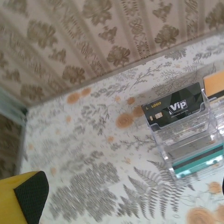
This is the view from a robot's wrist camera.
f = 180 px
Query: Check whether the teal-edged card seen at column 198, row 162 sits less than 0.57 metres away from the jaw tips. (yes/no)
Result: yes
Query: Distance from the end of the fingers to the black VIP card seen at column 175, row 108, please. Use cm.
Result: The gap is 20.9 centimetres.
